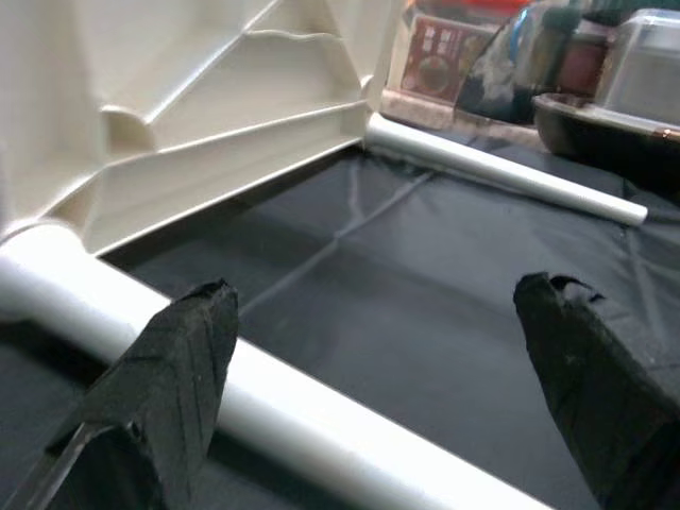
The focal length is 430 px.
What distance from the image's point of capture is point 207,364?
3.23 inches

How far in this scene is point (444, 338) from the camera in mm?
236

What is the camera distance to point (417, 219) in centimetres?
36.5

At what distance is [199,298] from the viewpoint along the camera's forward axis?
0.287 ft

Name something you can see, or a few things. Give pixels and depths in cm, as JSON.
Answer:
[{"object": "leg", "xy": [288, 413], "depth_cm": 13.5}]

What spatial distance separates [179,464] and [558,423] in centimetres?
6.9

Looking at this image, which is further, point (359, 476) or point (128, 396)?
point (359, 476)

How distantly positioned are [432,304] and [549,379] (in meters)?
0.18

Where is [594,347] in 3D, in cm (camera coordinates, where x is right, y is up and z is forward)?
(4.3, -1.6, 7.3)

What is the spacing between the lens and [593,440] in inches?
2.89

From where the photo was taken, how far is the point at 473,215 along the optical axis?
1.303 ft

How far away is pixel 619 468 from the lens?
0.07m

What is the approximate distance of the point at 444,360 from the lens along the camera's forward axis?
0.22 meters

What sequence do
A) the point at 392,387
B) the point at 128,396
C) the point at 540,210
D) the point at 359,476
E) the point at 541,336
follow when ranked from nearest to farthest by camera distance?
the point at 128,396 < the point at 541,336 < the point at 359,476 < the point at 392,387 < the point at 540,210

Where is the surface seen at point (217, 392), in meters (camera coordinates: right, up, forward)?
(-0.026, -0.029, 0.087)

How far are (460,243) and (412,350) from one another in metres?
0.14

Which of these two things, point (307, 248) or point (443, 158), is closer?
point (307, 248)

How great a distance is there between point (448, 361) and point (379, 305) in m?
0.05
